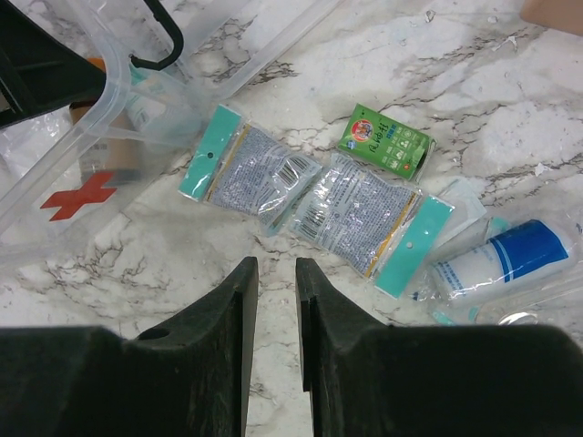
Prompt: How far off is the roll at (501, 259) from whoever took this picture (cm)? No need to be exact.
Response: 22

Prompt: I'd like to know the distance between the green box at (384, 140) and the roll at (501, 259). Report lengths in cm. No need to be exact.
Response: 11

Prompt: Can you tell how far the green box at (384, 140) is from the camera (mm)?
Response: 246

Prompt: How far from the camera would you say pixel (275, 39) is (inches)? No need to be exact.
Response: 11

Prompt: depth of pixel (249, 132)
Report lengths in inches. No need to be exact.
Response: 11

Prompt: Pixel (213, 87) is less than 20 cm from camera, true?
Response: no

